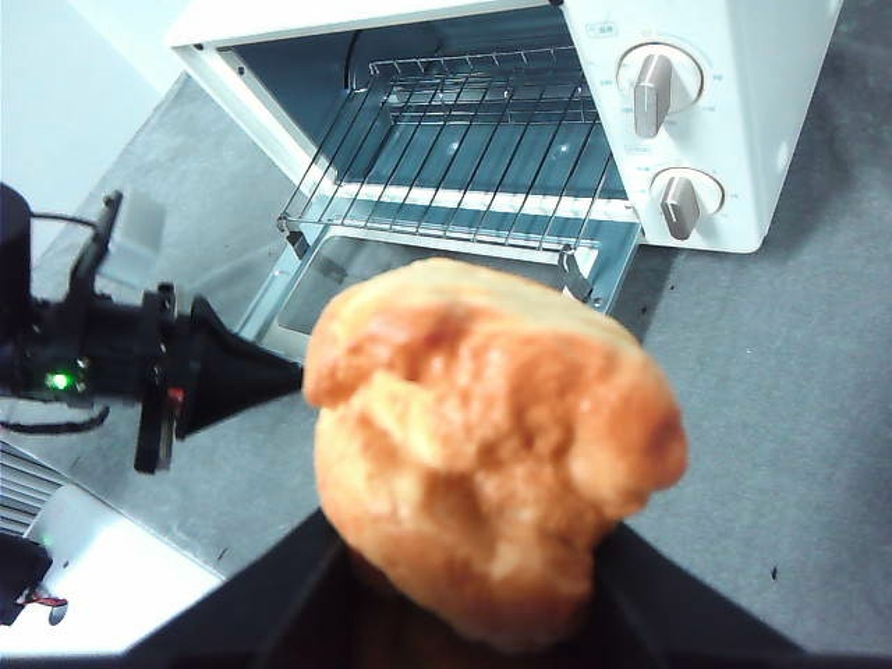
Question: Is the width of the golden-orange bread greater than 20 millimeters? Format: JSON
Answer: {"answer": true}

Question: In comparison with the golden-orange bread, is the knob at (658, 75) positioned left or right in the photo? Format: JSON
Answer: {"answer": "right"}

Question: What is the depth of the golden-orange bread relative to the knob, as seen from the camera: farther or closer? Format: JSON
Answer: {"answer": "closer"}

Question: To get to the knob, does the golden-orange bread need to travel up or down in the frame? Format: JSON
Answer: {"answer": "up"}

